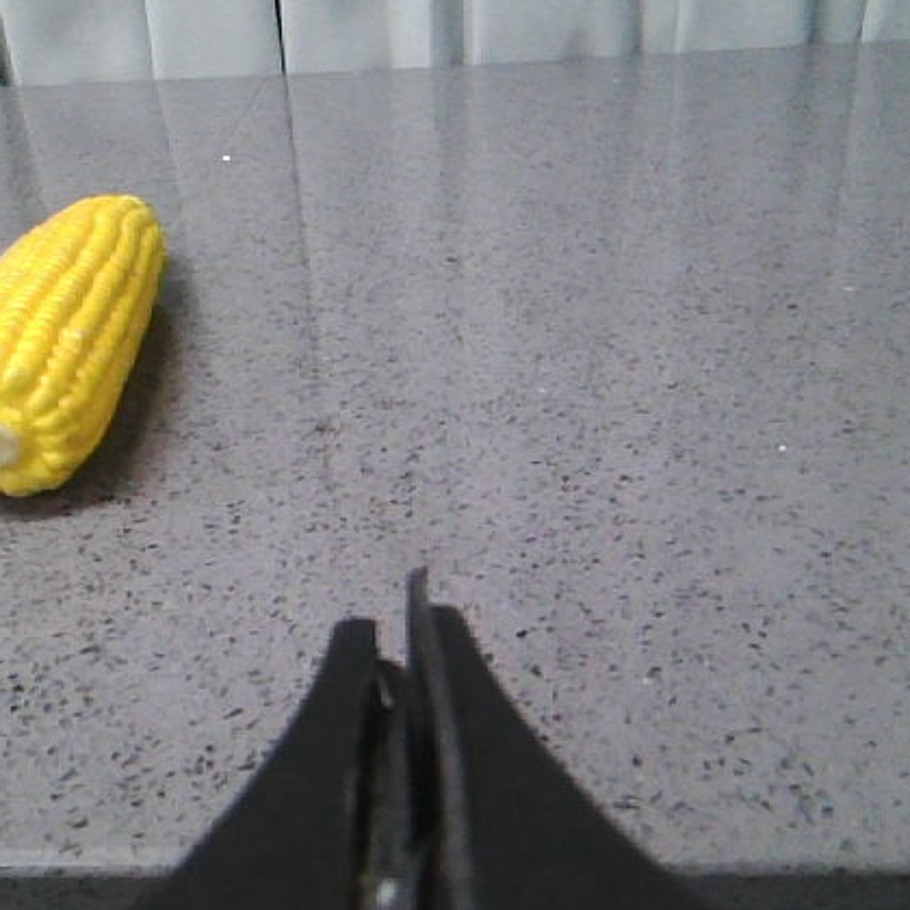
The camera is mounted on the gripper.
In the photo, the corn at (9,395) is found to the left of the gripper.
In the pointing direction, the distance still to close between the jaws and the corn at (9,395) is 14.8 cm.
